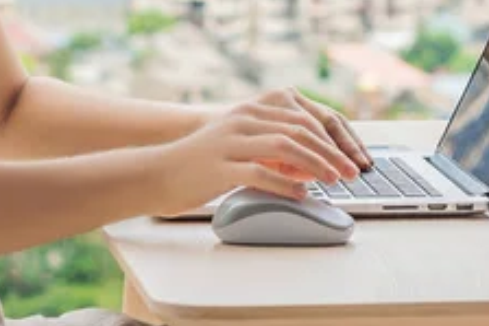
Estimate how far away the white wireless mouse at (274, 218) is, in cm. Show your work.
Edges: (212, 216), (353, 221)
Physical span ≈ 10.9 cm
Span in the image = √((353 − 212)² + (221 − 216)²) = 141 px
Focal length ≈ 2890 px
Distance = focal length × physical span ÷ span in the image = 2890 × 10.9 ÷ 141 = 223.4 cm
